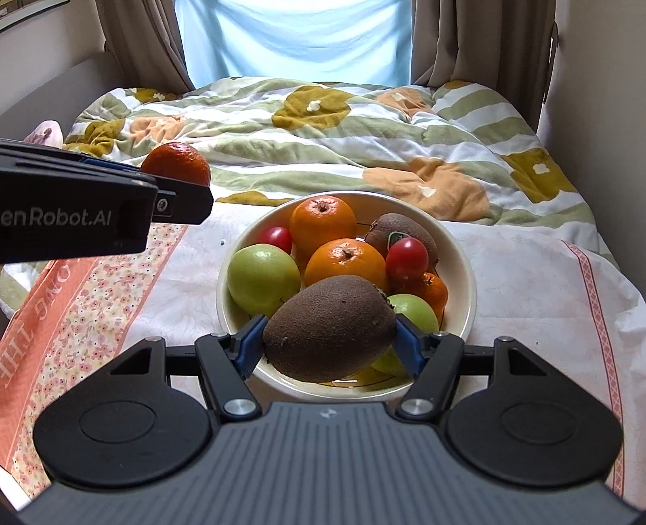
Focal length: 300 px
(1) What is the true 3D distance from point (429, 393) to point (561, 296) (mm)? Roughly is fine.
Solution: Approx. 267 mm.
(2) What's the depth to point (463, 454) (mm)? Roughly is fine.
Solution: Approx. 40 mm.
(3) Let me know the depth of point (429, 393). Measure in mm. Roughly is fine.
Solution: Approx. 61 mm.
(4) Point (136, 371) to point (321, 74), how far (mm)? Roughly is fine.
Solution: Approx. 1476 mm.
(5) How far is point (387, 369) to point (463, 454) (mm)? Roughly is fine.
Solution: Approx. 142 mm.
(6) If I'm looking through this camera, how far away is point (345, 257) (mm)? Roughly is fine.
Solution: Approx. 205 mm.
